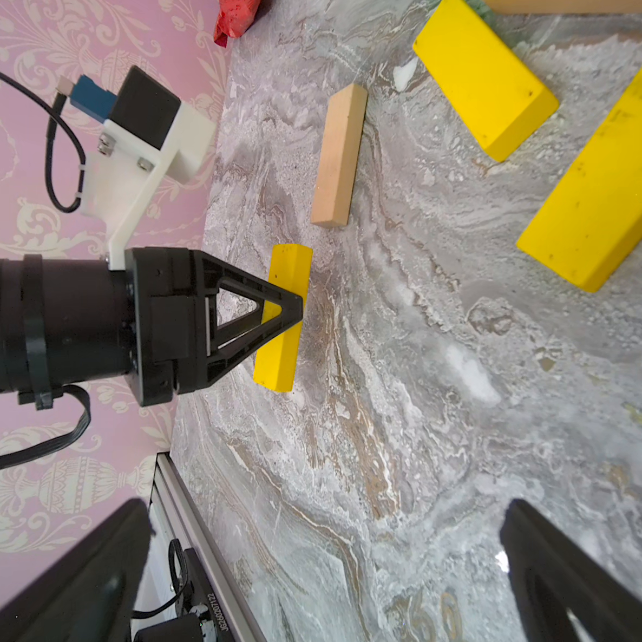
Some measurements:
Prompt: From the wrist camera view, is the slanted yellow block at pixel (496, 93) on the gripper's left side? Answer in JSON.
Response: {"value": false}

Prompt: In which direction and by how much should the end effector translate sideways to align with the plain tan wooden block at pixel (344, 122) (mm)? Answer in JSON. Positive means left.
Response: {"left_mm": -14}

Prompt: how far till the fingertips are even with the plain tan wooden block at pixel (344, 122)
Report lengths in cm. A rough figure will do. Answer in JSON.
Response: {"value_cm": 22}

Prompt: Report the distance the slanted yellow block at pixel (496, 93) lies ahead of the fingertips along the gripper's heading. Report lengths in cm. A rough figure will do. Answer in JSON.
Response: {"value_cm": 12}

